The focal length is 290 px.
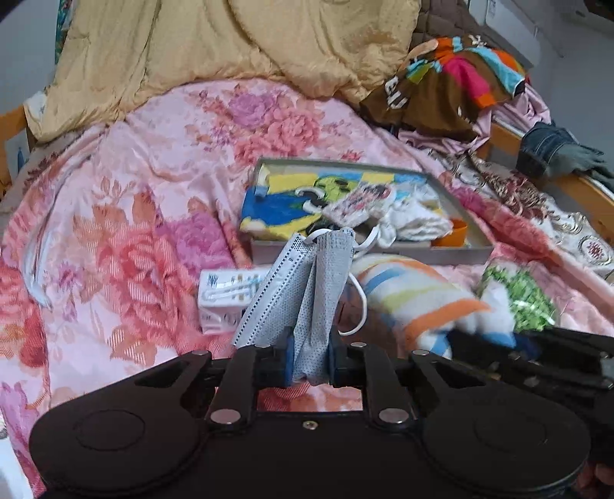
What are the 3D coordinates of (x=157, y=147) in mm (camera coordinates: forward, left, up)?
(467, 297, 226)

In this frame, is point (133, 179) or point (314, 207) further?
point (314, 207)

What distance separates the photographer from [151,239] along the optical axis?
264mm

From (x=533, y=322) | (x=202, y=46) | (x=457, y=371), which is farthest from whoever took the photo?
(x=202, y=46)

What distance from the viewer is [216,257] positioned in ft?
1.04

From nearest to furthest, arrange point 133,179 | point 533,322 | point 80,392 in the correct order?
1. point 80,392
2. point 533,322
3. point 133,179

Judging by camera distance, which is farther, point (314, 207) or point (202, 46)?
point (202, 46)

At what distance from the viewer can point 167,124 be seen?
0.52m

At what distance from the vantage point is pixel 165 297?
23.4 cm

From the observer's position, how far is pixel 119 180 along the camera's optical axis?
11.35 inches

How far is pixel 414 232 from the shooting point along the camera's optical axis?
330 millimetres

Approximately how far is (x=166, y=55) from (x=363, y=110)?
22.58 inches

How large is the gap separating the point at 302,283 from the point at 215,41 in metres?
0.82

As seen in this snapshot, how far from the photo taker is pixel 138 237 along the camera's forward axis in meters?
0.26

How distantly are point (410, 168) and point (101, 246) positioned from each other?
1.980 ft

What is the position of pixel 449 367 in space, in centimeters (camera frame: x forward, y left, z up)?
(7.9, -4.4, -3.2)

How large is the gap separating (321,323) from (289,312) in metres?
0.02

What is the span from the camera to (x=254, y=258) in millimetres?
329

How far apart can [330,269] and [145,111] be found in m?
0.66

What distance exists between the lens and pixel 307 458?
4.9cm

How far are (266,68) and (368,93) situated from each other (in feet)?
0.96

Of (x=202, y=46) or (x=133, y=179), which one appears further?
(x=202, y=46)

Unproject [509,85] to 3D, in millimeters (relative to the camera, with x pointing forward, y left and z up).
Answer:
(516, -535, 481)
